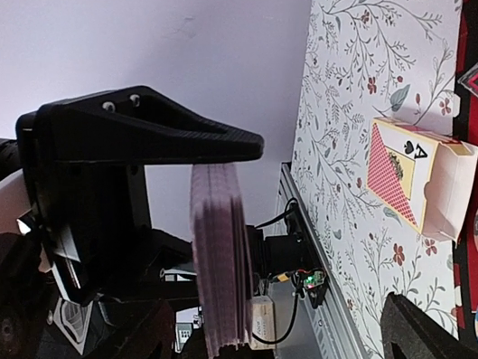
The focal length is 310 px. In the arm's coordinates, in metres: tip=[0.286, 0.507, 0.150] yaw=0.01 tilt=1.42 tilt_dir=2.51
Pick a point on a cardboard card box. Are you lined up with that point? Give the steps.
Cardboard card box: at (421, 169)
Where the gripper would land, going straight down: (275, 316)
Gap right in the picture ≈ -0.061 m (measured parallel to the ground, though from here the point appears right of the landing spot)
Gap up in the picture ≈ 0.059 m
Picture right, in the arm's axes = (cos(yaw), sin(yaw)) = (cos(0.01), sin(0.01)) = (1.000, 0.010)
Picture up, in the arm's axes = (-sin(yaw), cos(yaw)) = (-0.010, 1.000)
Move = gap right × picture right + gap up × picture up = -0.061 × (1.000, 0.010) + 0.059 × (-0.010, 1.000) = (-0.062, 0.058) m
New position = tip + move = (0.286, 0.507) + (-0.062, 0.058) = (0.224, 0.565) m
Length of the move = √((-0.062)² + 0.058²) = 0.085 m
Lined up (within 0.02 m)? 0.085 ≥ 0.02, so no
